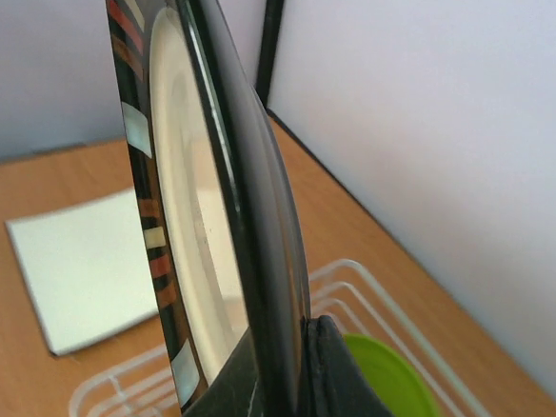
- Which would the camera see as farther away: point (294, 407) or point (102, 412)? Answer in a sentence.
- Measured from the camera, the farther of point (294, 407) and point (102, 412) is point (102, 412).
- Given 10cm, is point (149, 15) nearer the camera than that? Reply YES or NO.
- NO
- What distance is there between point (102, 412) and point (394, 367)? Answer in a sentence.
- The distance separating point (102, 412) and point (394, 367) is roughly 30.0cm.
